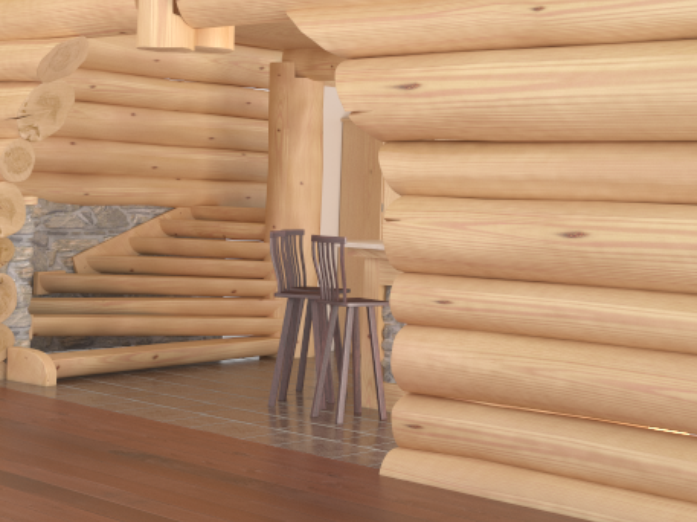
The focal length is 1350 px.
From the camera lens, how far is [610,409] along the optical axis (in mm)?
6951

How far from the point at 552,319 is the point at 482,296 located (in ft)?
1.59

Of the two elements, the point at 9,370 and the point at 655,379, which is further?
the point at 9,370

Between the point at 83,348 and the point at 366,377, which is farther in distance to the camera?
the point at 83,348

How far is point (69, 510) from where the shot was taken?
269 inches

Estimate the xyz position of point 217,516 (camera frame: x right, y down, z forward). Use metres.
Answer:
(-0.65, 1.26, 6.79)

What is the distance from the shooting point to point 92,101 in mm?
13261

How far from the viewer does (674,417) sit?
6694 millimetres

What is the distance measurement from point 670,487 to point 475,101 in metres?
2.31

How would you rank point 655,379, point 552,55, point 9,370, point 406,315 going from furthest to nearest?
point 9,370 → point 406,315 → point 552,55 → point 655,379

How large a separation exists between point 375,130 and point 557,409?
202cm

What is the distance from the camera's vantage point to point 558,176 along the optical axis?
7246 mm

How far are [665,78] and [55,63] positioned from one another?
5.48 metres

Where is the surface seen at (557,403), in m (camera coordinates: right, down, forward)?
(1.11, 0.76, 7.19)

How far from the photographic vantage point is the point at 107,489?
7328 millimetres

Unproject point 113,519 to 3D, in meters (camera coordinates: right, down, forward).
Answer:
(-1.14, 1.25, 6.67)

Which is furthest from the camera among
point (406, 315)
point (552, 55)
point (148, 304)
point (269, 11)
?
point (148, 304)

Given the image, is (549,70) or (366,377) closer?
(549,70)

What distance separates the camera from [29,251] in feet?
37.4

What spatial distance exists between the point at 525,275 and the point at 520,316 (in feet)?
0.76

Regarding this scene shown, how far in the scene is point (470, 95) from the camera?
7.46 m

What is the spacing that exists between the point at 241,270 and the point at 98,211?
5.02 ft

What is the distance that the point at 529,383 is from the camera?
23.8ft
